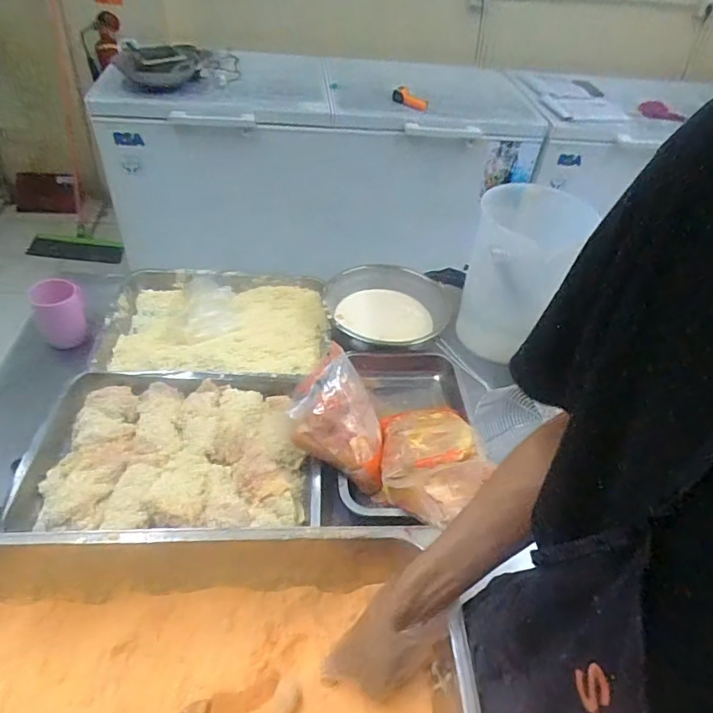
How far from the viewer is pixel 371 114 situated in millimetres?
1750

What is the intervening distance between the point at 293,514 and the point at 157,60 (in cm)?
153.9

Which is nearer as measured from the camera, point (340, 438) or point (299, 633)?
point (299, 633)

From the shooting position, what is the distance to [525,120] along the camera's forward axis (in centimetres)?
171.1

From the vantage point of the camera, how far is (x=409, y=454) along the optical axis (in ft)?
2.266

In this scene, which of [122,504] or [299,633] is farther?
[122,504]

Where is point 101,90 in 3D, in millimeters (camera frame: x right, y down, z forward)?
(-783, -817, 1573)

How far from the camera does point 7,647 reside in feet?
1.770

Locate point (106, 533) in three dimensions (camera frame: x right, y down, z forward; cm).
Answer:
(-24.4, 17.3, 50.1)

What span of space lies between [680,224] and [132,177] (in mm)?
2068

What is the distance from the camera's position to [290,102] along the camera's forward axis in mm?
1744

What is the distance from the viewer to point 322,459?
0.688 metres

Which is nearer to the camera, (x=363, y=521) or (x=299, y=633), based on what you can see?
(x=299, y=633)

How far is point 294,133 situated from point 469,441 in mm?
1527

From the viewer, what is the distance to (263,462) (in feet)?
2.286

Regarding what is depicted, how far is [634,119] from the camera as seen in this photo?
6.234ft

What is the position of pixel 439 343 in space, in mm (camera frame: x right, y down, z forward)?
(142, -22, 879)

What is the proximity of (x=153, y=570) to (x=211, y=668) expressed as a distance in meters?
0.120

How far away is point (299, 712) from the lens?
0.515 metres

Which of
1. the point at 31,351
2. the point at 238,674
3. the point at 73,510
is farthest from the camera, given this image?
the point at 31,351

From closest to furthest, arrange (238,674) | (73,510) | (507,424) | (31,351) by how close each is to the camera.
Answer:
(238,674)
(73,510)
(507,424)
(31,351)

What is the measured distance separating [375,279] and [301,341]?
0.668 feet

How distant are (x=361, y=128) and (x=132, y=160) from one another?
84.2cm
